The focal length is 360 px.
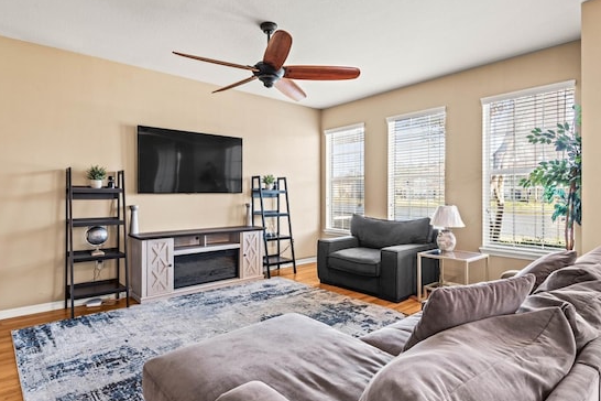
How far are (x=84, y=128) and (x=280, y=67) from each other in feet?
8.29

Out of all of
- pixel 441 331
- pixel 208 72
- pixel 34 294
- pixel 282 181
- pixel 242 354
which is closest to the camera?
pixel 441 331

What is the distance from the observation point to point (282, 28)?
10.8 ft

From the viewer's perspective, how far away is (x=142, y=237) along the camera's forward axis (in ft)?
13.3

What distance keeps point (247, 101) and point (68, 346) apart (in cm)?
381

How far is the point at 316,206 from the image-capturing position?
6412mm

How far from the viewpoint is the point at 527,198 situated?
400 centimetres

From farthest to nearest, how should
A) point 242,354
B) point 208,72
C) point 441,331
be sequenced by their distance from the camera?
point 208,72 → point 242,354 → point 441,331

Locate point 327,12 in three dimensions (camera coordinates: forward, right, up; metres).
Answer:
(3.03, 0.23, 1.59)

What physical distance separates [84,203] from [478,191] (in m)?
4.58

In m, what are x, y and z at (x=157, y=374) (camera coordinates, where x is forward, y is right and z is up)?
(1.56, -0.61, -0.74)

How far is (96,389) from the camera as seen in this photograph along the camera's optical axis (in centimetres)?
227

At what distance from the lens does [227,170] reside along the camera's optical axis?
5.18m

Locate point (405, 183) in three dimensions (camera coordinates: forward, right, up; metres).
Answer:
(5.23, 1.53, 0.25)

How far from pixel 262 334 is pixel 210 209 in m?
3.44

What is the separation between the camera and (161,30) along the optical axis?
3387mm

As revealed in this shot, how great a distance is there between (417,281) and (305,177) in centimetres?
276

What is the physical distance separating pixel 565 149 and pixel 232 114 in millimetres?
4039

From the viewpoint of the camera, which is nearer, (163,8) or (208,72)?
(163,8)

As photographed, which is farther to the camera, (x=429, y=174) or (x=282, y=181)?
(x=282, y=181)

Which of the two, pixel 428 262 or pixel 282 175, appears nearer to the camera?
pixel 428 262

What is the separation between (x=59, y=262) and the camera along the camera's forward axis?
3887 millimetres

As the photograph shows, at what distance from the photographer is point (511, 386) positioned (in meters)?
0.87
